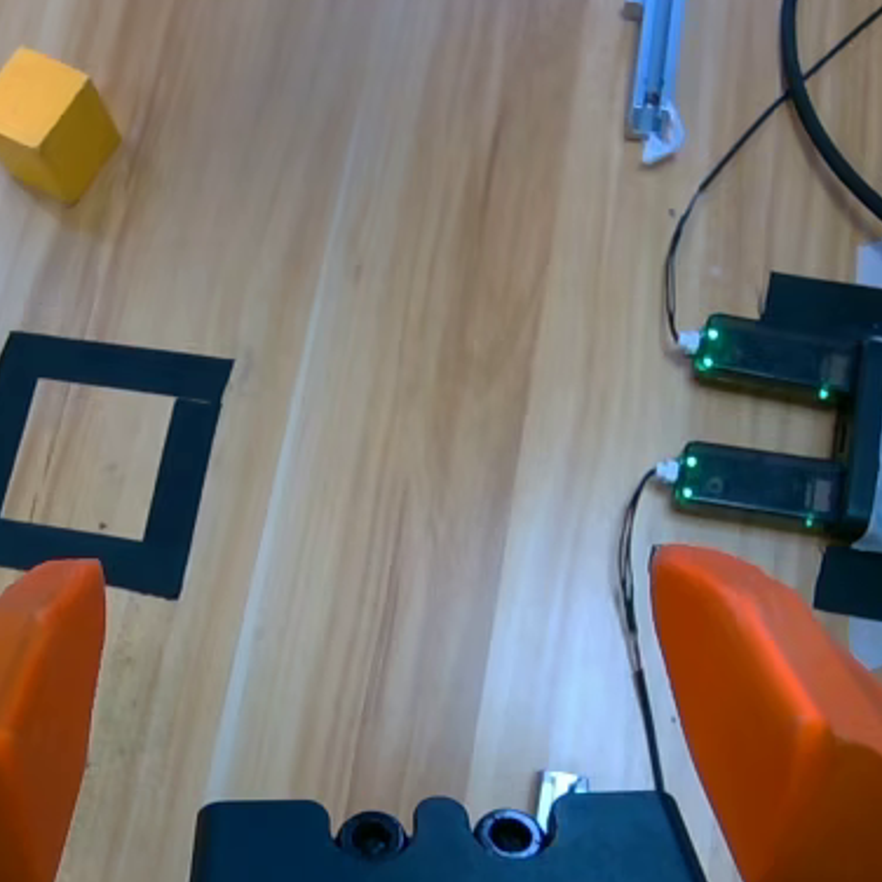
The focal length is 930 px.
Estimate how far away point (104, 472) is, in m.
0.37
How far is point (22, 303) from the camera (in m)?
0.40
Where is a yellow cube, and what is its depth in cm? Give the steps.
Position in the image: (45, 123)
Opposite edges: (11, 172), (83, 76)
Size in pixels = √((83 - 11)² + (172 - 76)²) = 120 px
True size ≈ 5.2 cm
Distance = focal length · true size / size in pixels = 930 · 5.2 / 120 = 40.3 cm
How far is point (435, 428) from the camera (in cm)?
35.8
